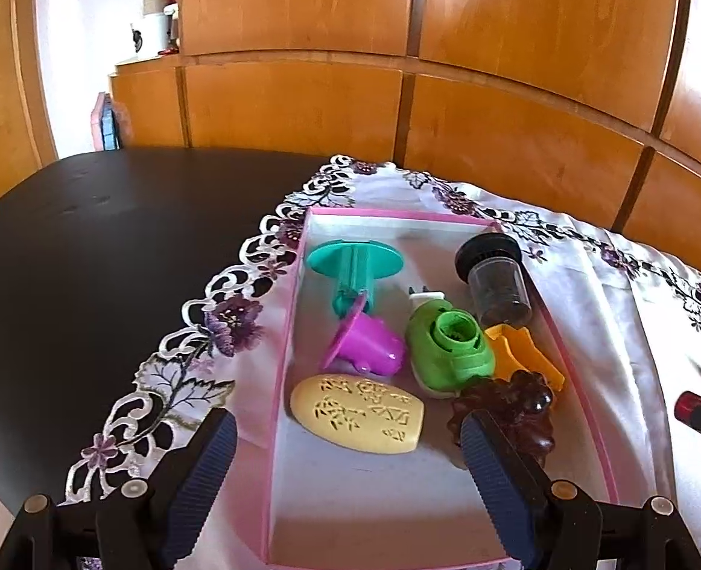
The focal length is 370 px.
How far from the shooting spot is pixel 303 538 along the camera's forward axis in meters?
0.152

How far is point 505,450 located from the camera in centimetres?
8.4

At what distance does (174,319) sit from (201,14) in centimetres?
50.5

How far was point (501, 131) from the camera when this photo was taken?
0.466m

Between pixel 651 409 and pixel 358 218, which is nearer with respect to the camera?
pixel 651 409

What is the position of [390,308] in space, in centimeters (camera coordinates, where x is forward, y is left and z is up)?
(28.0, -3.0, -1.8)

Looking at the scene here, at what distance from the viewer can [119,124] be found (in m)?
0.651

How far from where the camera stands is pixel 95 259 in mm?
329

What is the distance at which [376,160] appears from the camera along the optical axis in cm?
55.1

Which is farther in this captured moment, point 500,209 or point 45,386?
point 500,209

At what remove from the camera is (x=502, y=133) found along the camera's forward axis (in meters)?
0.468

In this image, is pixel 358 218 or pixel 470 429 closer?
pixel 470 429

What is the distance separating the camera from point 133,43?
560mm

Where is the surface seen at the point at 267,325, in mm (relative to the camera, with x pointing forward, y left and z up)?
(267, 61, -29)

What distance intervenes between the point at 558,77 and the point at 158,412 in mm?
577

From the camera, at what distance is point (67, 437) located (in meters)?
0.179

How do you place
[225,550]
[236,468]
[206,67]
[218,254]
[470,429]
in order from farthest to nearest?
[206,67]
[218,254]
[236,468]
[225,550]
[470,429]

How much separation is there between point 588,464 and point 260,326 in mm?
242

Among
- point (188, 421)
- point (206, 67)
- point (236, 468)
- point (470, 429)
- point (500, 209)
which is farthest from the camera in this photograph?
point (206, 67)

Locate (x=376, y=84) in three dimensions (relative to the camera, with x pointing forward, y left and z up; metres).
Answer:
(0.474, -0.037, 0.287)

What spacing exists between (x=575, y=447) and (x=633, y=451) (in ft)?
0.233

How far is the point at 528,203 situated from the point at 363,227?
32.2 centimetres

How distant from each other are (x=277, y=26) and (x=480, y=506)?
60.0 centimetres
